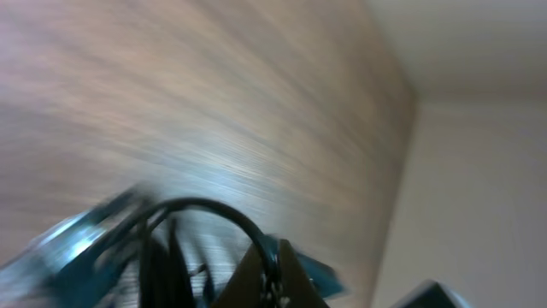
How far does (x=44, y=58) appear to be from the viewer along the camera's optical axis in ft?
0.677

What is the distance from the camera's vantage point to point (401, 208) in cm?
81.6

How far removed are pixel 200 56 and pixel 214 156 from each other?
0.113m

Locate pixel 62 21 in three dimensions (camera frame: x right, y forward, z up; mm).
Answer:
(-163, 212, 103)

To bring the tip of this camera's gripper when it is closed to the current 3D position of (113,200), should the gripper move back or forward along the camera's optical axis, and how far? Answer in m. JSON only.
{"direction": "forward", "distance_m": 0.160}

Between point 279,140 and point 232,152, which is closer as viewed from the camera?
point 232,152

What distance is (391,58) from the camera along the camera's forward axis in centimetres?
65.0

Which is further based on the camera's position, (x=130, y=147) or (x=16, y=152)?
(x=130, y=147)

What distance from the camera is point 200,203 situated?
1.060 ft

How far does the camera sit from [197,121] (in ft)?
1.011

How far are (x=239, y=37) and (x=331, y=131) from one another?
0.247 m

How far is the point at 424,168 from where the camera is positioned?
2.638 feet

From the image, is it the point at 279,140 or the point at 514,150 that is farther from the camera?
the point at 514,150

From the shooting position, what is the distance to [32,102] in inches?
8.09

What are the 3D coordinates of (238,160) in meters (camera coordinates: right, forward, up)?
(-0.046, 0.357, -0.007)

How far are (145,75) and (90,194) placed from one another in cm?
11.8

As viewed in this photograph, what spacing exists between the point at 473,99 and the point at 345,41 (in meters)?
0.470

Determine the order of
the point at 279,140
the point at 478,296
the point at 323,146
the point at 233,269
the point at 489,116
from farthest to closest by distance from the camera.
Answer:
the point at 489,116 → the point at 478,296 → the point at 323,146 → the point at 279,140 → the point at 233,269

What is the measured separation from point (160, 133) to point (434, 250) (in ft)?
2.515

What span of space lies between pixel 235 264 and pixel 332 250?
0.960 ft

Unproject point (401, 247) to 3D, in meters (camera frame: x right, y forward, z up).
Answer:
(0.365, 0.790, -0.266)

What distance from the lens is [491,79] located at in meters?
0.634

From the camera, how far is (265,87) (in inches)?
14.76

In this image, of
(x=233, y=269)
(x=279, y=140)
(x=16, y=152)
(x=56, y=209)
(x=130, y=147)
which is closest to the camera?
(x=16, y=152)

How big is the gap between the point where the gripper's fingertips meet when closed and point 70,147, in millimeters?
216

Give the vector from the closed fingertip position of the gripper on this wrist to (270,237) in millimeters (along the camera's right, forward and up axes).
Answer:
(-4, 327, -92)

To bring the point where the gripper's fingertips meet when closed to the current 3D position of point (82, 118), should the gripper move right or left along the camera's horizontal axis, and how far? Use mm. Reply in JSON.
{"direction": "left", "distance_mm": 159}
